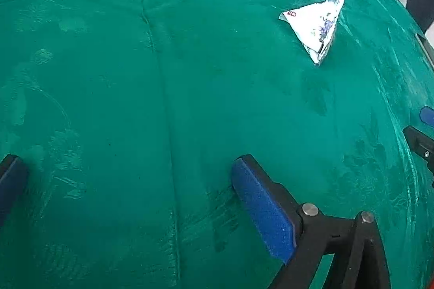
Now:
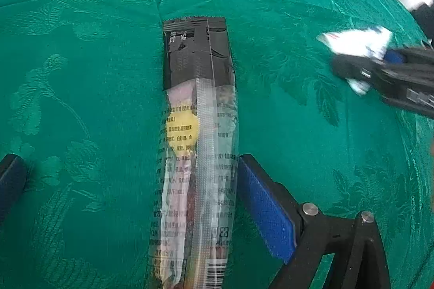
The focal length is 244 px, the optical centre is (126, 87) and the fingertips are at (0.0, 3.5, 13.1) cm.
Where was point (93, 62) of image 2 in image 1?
[77, 56]
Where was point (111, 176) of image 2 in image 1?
[92, 164]
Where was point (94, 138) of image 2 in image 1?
[76, 127]
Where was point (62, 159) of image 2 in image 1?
[45, 148]
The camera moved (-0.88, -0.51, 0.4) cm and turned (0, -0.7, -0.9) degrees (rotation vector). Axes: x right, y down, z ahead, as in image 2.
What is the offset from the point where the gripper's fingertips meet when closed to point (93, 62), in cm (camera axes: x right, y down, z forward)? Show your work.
In image 1: (77, 56)
Lens distortion: too large to triangulate
Estimated depth: about 15.2 cm
Right of the camera = (x - centre x) * depth / focal length = (93 - 126) * 15.2 / 244 = -2.1 cm
Down from the camera = (y - centre y) * depth / focal length = (62 - 87) * 15.2 / 244 = -1.6 cm
Offset = (right, down, depth) - fingertips = (-2.1, -1.6, 15.2) - (0.0, 3.5, 13.1) = (-2.1, -5.1, 2.1) cm
Between the fingers? no
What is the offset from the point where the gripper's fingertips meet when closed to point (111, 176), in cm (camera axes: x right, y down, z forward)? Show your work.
In image 1: (92, 164)
Lens distortion: small
Corrected for the turn = (92, 164) rotated by (0, 0.7, 0.9) degrees = (94, 163)
Disparity in x = 94 - 111 = -17 px
Pixels from centre = 94 - 126 = -32 px
Depth = (focal length * move right - pixels from centre * move ahead) / disparity = (244 * (-0.88) - (-32) * 0.4) / (-17) = (-214.72 - (-12.8)) / (-17) = -201.92 / (-17) = 11.9 cm
Right of the camera: about -0.8 cm
Down from the camera: about 4.5 cm
Offset = (right, down, depth) - fingertips = (-0.8, 4.5, 11.9) - (0.0, 3.5, 13.1) = (-0.8, 1.0, -1.2) cm
Between the fingers? yes
